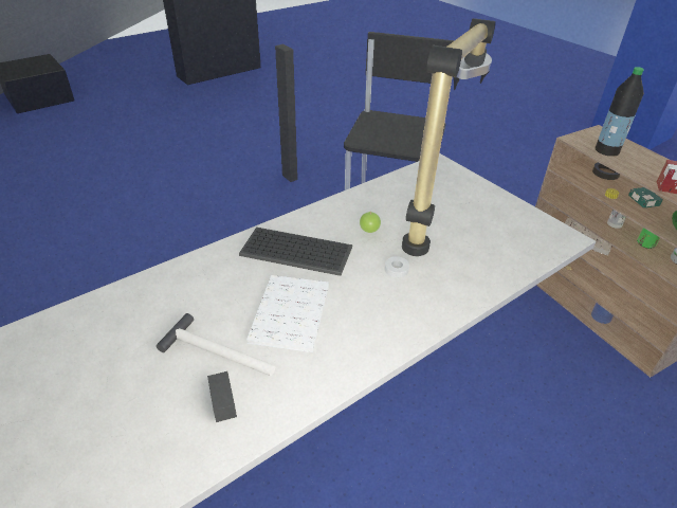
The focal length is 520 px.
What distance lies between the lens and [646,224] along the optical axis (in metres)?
1.845

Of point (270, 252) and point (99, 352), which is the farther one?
point (270, 252)

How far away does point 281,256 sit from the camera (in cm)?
147.6

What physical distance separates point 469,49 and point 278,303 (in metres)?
0.805

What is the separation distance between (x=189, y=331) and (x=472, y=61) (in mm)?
1153

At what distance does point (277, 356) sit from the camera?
1.225 metres

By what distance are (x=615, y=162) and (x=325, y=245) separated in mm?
1159

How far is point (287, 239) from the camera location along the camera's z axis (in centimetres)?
153.6

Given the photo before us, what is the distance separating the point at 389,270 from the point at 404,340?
0.773 ft

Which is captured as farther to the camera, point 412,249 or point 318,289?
point 412,249

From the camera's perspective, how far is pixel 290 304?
133.7 cm

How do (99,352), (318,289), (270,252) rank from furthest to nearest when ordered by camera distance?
1. (270,252)
2. (318,289)
3. (99,352)

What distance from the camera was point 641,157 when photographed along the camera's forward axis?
6.379 feet

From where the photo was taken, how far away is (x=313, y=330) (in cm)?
127.0

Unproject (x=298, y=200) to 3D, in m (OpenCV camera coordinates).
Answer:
(-0.219, -0.294, 2.889)

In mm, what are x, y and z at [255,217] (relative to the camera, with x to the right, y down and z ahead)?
(-437, -192, 2758)

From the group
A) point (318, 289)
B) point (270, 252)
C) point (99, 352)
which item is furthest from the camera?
point (270, 252)

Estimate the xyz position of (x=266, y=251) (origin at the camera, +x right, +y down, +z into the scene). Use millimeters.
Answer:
(-206, -8, 1493)

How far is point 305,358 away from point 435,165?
1.934 feet

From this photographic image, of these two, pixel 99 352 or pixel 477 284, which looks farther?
pixel 477 284

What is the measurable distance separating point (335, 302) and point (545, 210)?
1350mm

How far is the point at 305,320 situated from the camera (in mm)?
1296

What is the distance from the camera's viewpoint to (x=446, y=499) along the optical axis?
163.4 cm
